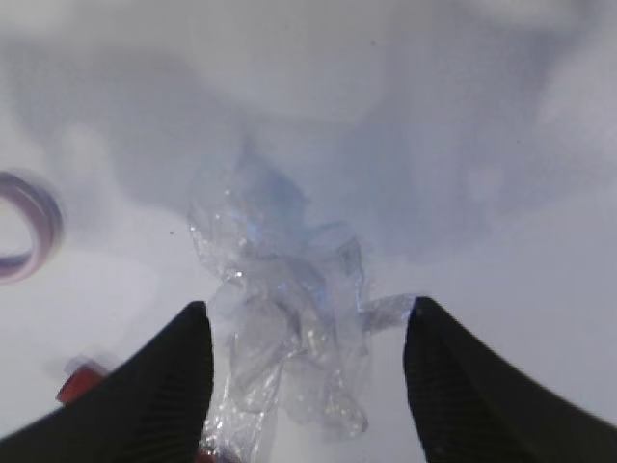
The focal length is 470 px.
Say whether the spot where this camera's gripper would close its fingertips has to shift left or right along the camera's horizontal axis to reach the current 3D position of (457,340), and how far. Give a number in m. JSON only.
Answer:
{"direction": "right", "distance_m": 0.030}

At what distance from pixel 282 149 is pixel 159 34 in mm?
46

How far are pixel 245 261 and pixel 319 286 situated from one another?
1.06 inches

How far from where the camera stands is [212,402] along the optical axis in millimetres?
181

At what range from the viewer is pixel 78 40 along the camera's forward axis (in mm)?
130

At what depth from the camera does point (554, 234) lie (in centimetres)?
15.7

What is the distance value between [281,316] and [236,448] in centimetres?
6.5

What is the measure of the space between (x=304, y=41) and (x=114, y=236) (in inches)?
3.34

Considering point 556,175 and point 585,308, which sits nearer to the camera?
point 556,175

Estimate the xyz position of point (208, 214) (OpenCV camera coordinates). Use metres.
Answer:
(-0.032, 0.001, 0.150)

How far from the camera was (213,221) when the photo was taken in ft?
0.496

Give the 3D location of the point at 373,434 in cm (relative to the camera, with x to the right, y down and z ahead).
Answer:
(2.5, 8.9, 19.0)

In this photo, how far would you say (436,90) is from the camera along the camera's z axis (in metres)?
0.137

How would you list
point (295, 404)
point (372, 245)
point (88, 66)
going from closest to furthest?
1. point (88, 66)
2. point (372, 245)
3. point (295, 404)

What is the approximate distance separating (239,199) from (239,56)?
0.043 meters

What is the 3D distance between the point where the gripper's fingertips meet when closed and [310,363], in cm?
6.2

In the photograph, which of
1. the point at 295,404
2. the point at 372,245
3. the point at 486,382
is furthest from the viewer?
the point at 295,404

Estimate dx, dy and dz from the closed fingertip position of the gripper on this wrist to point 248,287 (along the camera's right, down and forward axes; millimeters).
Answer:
(-20, 0, 40)

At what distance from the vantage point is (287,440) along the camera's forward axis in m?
0.190

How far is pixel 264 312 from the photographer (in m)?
0.165

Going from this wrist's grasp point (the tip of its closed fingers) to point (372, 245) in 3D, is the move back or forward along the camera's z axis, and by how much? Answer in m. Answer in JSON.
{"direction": "forward", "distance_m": 0.035}

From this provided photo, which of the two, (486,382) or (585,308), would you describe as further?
(585,308)

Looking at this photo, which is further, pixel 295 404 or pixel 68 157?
pixel 295 404

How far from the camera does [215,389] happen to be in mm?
178

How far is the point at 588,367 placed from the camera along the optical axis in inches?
7.08

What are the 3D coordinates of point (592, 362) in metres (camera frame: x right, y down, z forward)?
(0.106, 0.056, 0.179)

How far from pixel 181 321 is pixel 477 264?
0.102m
